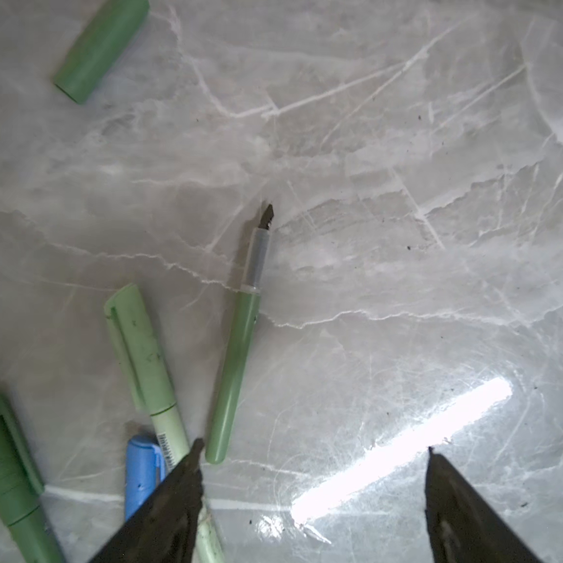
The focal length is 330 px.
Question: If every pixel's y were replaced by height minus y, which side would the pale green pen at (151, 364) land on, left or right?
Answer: Left.

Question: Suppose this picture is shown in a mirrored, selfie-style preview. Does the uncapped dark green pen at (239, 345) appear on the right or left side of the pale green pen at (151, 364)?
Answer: Left.

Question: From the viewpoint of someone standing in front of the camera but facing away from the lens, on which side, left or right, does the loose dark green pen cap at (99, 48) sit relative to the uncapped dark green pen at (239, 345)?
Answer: Left.

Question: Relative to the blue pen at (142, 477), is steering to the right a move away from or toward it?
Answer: Away from.

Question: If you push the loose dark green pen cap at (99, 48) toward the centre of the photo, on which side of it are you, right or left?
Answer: Left.

